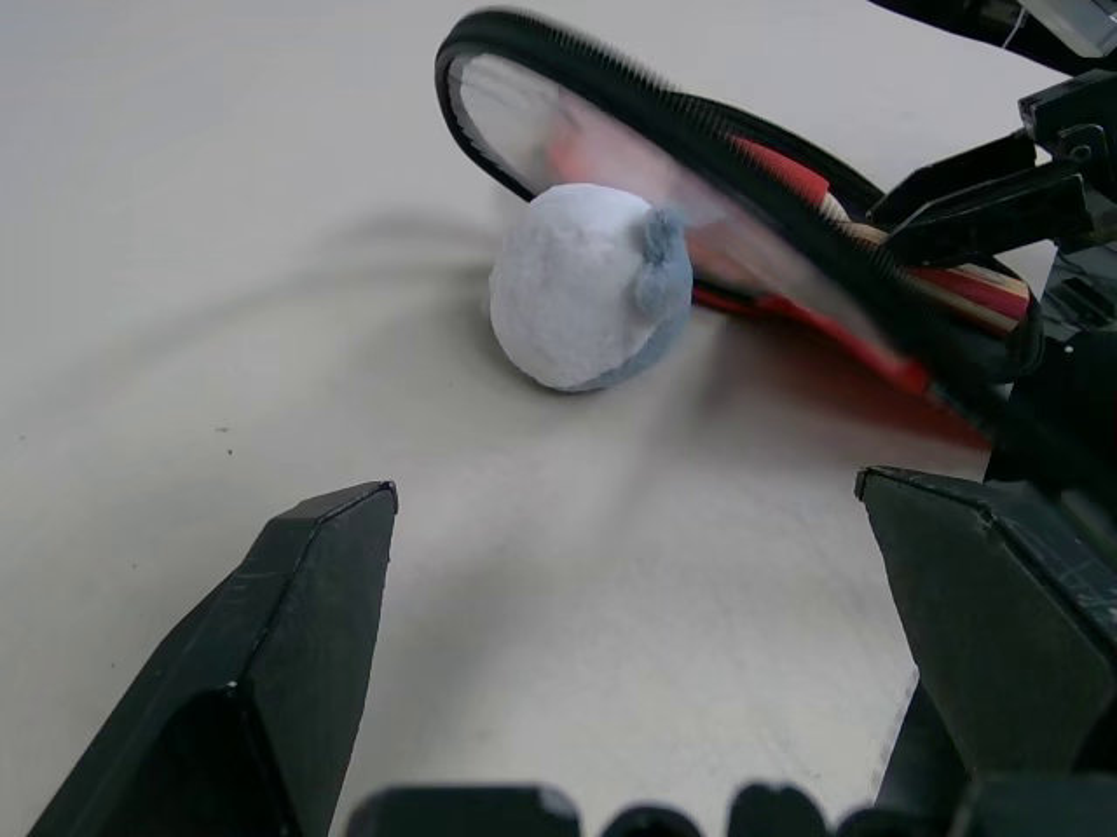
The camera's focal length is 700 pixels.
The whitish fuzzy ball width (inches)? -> 2.4 in
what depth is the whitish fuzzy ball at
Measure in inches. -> 7.7 in
